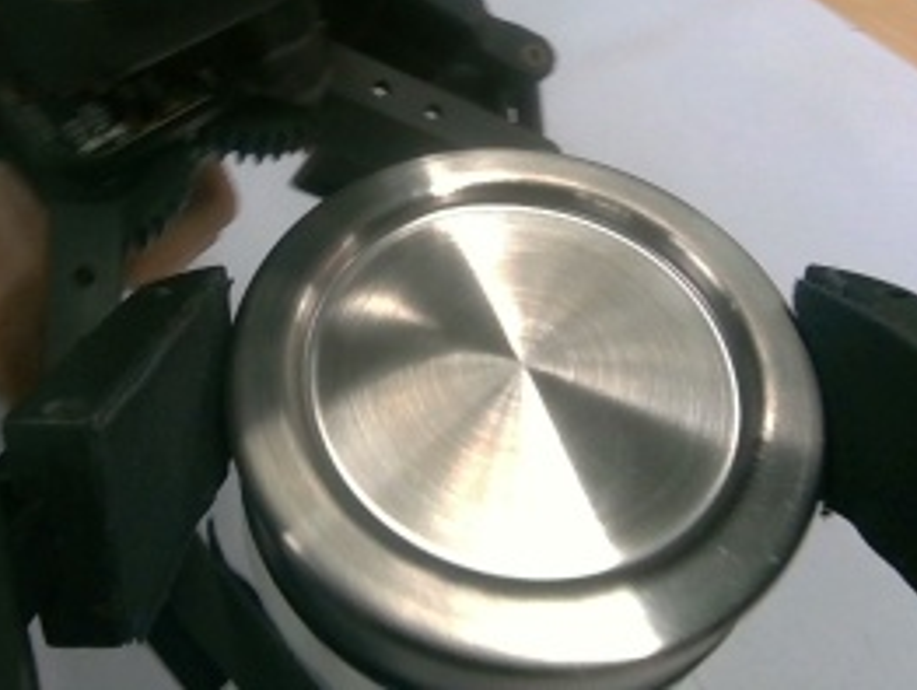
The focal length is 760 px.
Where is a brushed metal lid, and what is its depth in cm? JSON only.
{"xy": [530, 411], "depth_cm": 7.5}
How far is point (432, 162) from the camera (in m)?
0.091
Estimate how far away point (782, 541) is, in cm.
6.8
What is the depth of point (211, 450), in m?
0.079
